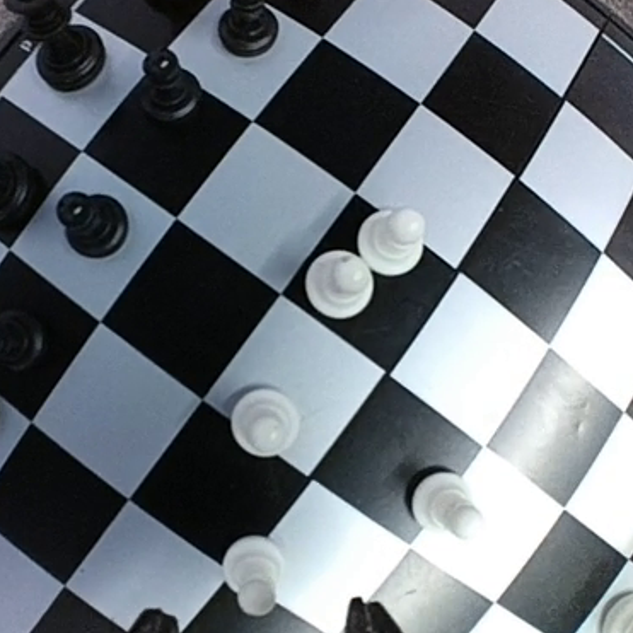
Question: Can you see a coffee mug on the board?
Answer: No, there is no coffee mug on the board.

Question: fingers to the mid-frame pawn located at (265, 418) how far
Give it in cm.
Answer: 5.3 centimetres.

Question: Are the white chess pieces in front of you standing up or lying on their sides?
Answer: The white chess pieces are standing upright.

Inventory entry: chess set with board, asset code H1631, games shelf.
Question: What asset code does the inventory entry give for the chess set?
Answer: The asset code for the chess set is H1631.

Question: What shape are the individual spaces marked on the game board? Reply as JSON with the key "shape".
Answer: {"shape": "square"}

